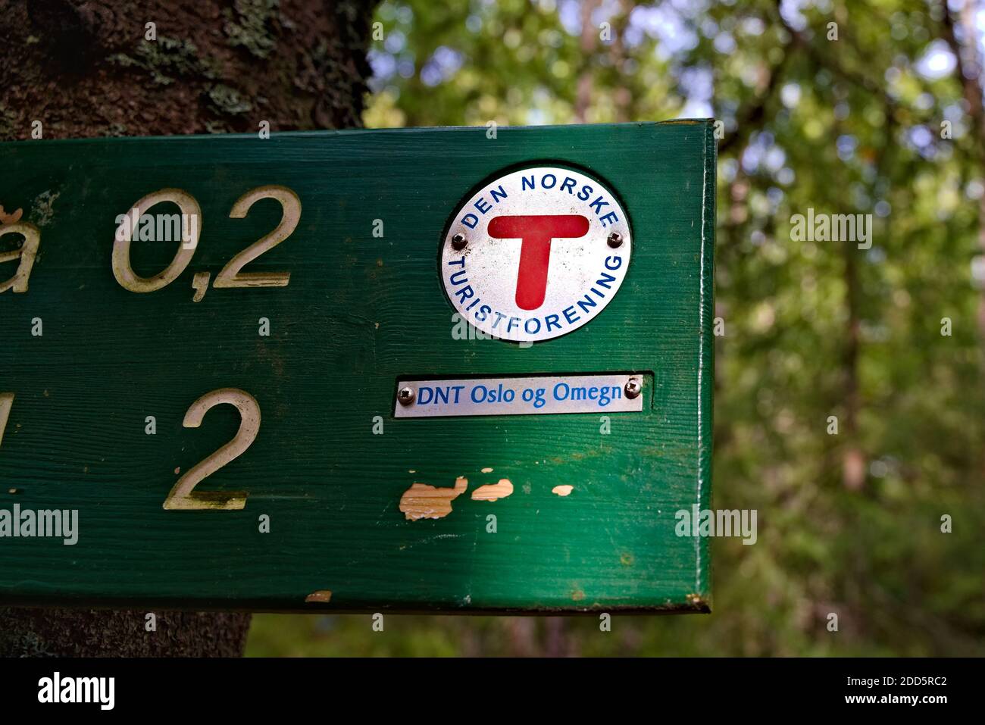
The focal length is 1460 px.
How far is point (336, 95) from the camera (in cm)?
57.5
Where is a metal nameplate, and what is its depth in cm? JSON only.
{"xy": [519, 395], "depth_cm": 42.3}
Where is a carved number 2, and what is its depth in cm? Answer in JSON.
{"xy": [219, 457], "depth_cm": 43.2}
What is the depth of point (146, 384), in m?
0.44
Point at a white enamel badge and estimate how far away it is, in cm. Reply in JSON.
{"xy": [535, 253], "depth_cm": 43.5}
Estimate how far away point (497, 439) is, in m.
0.42
